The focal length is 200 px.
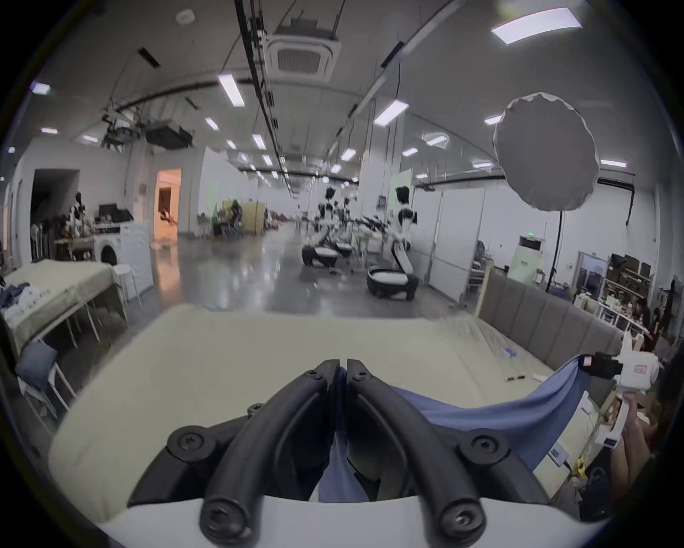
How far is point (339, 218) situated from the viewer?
385.6cm

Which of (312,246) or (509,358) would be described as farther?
(312,246)

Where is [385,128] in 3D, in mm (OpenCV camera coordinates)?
(1392, -4674, 5278)

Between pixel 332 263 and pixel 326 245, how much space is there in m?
0.679

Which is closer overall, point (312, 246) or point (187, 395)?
point (187, 395)

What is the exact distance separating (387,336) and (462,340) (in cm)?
43.7

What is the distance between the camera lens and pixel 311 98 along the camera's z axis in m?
5.020

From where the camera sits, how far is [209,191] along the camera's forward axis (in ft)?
19.002

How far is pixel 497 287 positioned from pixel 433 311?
1448mm

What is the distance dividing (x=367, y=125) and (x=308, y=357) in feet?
24.793

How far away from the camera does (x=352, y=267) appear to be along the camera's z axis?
14.143 feet

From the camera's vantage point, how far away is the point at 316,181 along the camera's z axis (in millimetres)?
7612

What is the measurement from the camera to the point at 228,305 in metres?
1.989

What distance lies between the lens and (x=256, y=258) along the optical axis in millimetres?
4123

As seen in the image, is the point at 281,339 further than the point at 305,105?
No

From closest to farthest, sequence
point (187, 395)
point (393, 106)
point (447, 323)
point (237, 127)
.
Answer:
point (187, 395), point (447, 323), point (393, 106), point (237, 127)

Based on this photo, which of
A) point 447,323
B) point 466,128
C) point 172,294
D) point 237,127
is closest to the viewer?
point 447,323

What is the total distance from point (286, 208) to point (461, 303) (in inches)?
285.27

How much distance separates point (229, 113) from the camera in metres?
5.324

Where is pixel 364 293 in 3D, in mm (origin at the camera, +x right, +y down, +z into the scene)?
(326, 268, 2898)

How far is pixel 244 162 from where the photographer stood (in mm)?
6895

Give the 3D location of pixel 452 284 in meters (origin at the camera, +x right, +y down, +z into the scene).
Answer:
(1.762, 0.148, 2.934)

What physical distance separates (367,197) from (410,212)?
3797 mm
